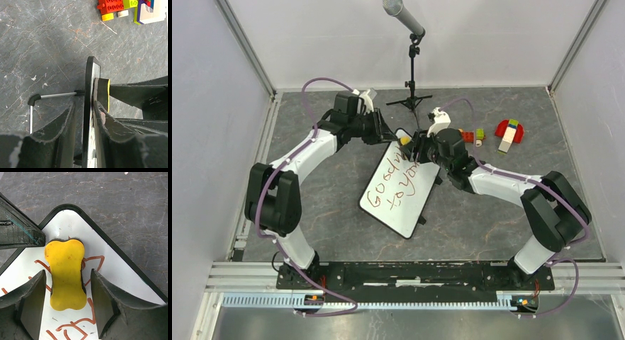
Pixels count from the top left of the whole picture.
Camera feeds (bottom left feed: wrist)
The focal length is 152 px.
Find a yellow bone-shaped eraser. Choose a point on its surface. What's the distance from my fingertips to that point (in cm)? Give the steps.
Where the fingertips would meet: pixel (68, 273), depth: about 15.0 cm
Yellow bone-shaped eraser: pixel (66, 273), depth: about 14.3 cm
Forward = object depth - fingertip depth = 14.3 - 15.0 = -0.7 cm
Right of the fingertips: about -0.2 cm
Down from the fingertips: about 0.0 cm
Straight-line distance = sqrt(forward^2 + right^2 + down^2) = sqrt((-0.7)^2 + (-0.2)^2 + 0.0^2) = 0.7 cm
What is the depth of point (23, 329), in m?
0.075
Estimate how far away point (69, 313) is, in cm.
17.3
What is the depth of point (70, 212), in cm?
14.6
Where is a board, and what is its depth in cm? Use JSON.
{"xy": [118, 266], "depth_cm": 16.1}
